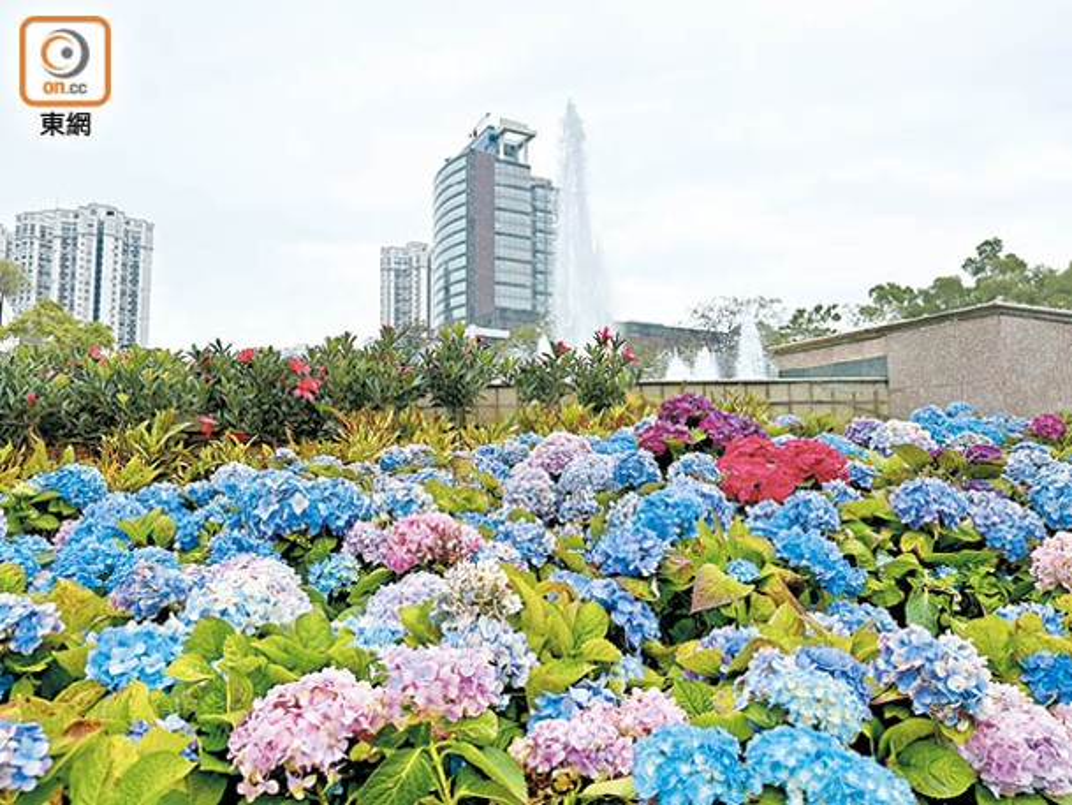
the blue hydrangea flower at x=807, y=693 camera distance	1145mm.
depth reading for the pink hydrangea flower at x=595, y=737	1154mm.
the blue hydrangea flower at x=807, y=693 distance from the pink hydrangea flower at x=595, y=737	253mm.
